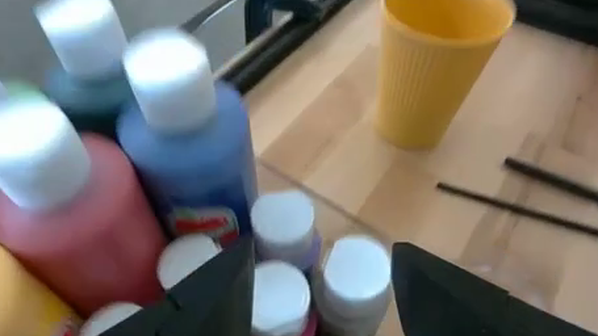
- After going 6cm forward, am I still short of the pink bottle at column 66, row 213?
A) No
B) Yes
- A
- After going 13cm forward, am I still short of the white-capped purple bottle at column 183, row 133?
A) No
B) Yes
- A
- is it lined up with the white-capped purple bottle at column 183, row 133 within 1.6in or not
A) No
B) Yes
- A
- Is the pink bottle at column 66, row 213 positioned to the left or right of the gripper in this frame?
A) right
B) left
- B
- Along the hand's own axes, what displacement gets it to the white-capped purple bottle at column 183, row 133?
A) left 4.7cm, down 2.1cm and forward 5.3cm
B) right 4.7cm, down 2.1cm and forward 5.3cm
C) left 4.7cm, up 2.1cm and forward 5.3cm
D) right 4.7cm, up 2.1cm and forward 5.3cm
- C
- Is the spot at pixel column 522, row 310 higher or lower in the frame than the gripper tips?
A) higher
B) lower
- B
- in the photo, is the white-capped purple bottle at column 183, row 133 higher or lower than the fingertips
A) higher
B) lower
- A
